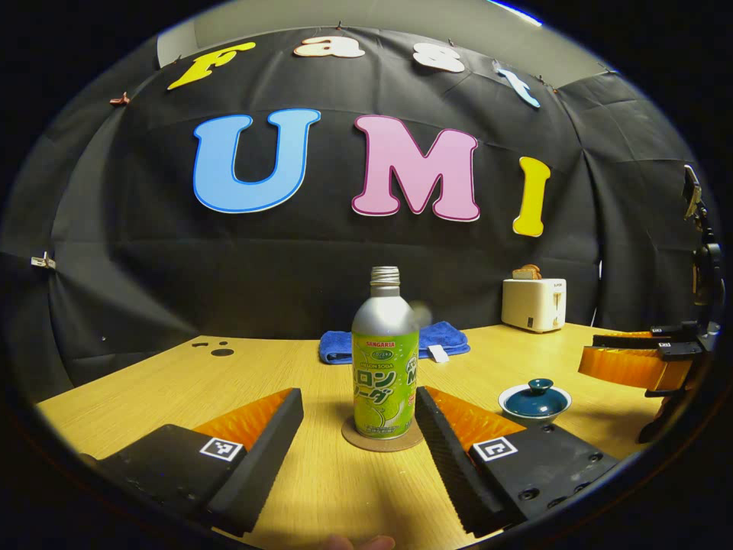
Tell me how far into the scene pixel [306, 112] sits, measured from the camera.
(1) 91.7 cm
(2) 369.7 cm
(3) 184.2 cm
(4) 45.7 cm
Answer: (4) 45.7 cm
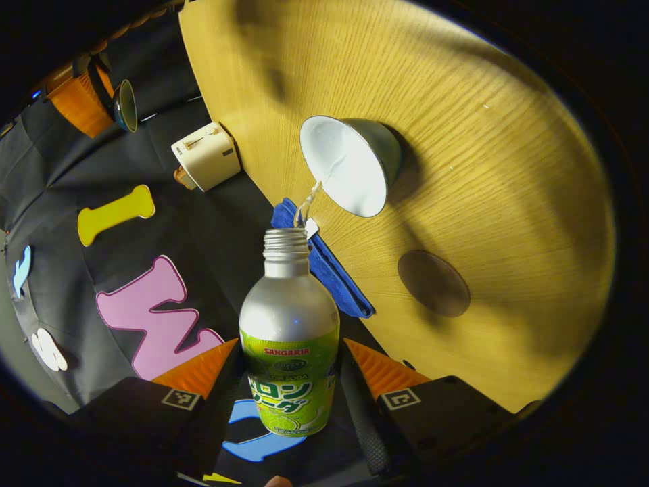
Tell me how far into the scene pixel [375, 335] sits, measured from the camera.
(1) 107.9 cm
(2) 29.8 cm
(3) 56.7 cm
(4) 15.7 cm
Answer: (3) 56.7 cm
